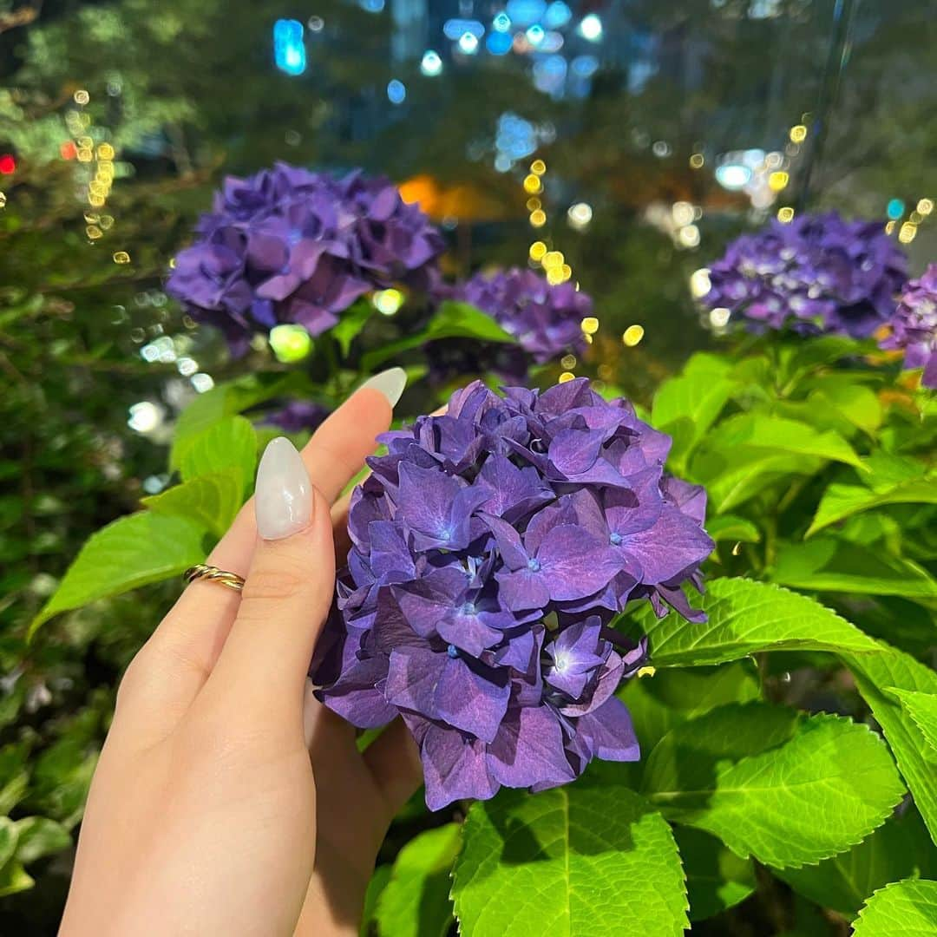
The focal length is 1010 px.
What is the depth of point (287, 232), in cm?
41.3
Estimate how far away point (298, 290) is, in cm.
40.7
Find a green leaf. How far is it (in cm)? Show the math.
Location: (775, 782)
Endpoints: (645, 769), (902, 793)
Apparent size = sqrt((902 - 645)**2 + (793 - 769)**2) = 258 px
Actual size ~ 7.9 cm
Distance = focal length * actual size / apparent size = 1010 * 7.9 / 258 = 30.9 cm
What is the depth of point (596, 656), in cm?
24.4
